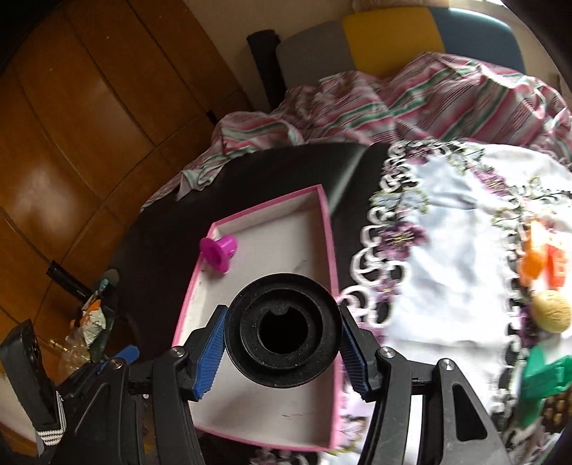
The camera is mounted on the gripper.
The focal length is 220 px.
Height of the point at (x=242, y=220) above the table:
2 cm.
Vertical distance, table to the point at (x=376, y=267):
0 cm.
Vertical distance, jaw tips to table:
9 cm.
